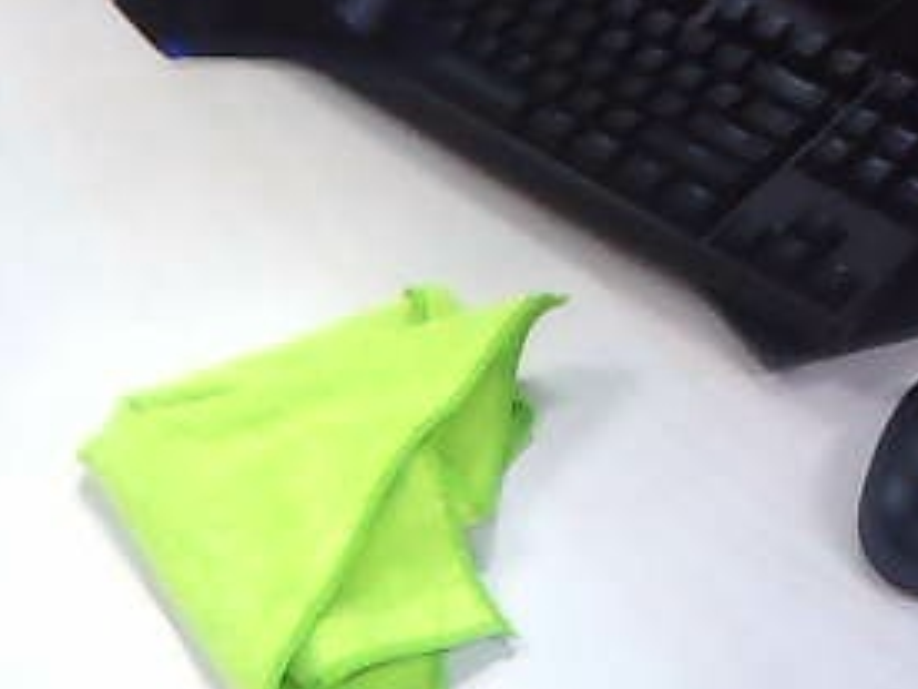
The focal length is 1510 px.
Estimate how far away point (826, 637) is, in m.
0.54
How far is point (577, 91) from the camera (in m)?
0.66
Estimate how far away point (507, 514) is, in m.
0.57
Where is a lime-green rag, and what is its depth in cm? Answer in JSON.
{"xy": [304, 487], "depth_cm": 53.6}
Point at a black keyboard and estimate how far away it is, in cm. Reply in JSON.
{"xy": [783, 164], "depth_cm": 62.8}
